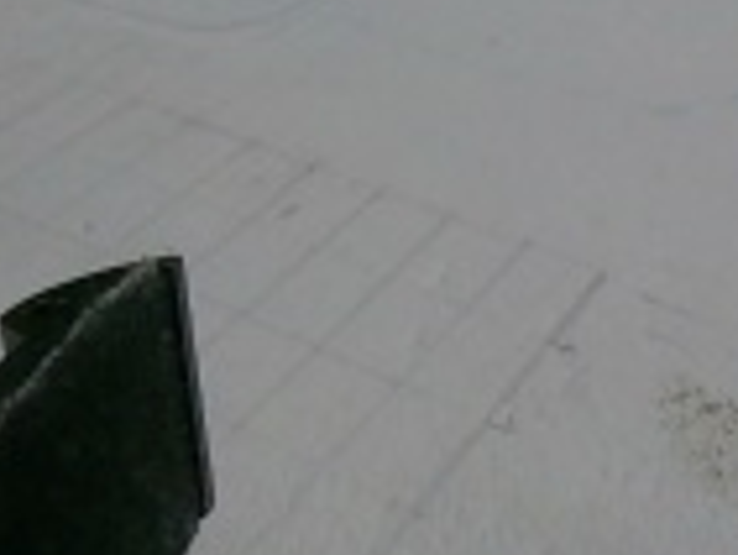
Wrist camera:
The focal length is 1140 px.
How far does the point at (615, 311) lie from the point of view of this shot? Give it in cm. I'd estimate 23.0 cm.
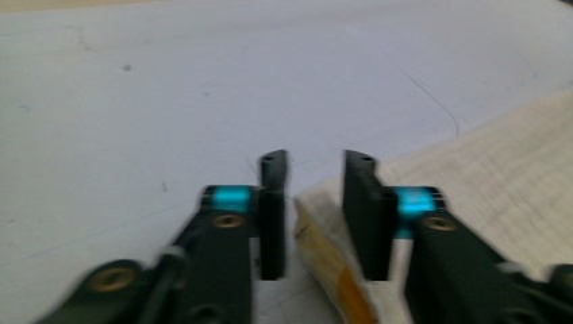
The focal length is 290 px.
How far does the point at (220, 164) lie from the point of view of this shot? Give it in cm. I'd estimate 15.2 cm.
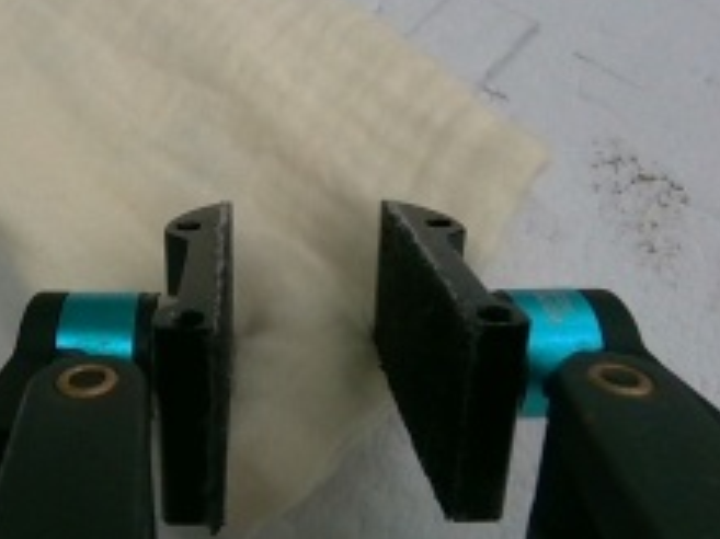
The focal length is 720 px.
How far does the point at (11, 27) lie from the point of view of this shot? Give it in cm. I'd estimate 13.9 cm.
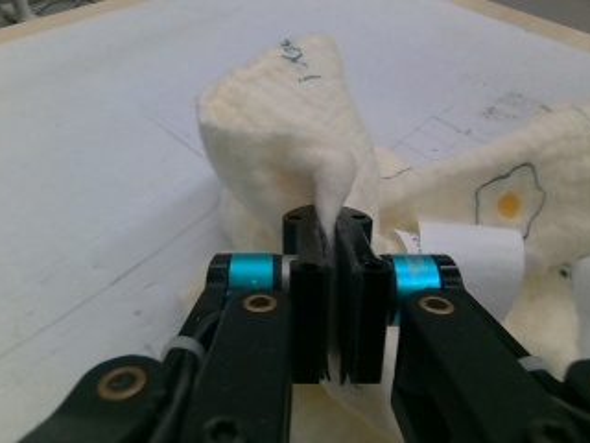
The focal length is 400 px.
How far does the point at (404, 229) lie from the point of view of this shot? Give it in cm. I'd estimate 15.7 cm.
